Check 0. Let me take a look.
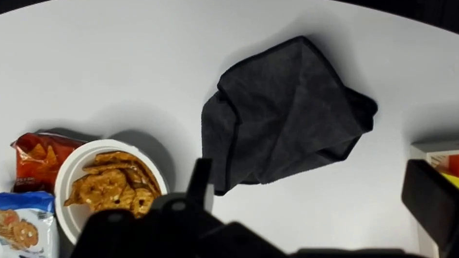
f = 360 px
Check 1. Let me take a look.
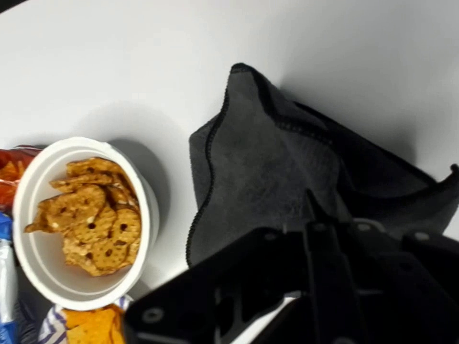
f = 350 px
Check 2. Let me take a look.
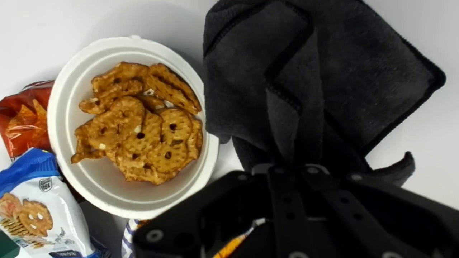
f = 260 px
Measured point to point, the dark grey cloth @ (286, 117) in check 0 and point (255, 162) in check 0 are 0.06 metres apart.
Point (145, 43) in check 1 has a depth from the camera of 0.38 metres.
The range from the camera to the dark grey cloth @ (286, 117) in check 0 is 0.41 metres.
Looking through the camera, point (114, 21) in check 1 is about 0.39 metres away.
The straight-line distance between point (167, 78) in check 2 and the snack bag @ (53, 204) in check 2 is 0.15 metres.
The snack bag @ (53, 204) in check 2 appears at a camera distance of 0.23 metres.
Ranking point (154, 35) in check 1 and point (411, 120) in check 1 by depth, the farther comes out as point (154, 35) in check 1.
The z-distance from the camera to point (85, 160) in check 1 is 0.35 metres.
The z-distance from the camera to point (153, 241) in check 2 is 0.08 metres.
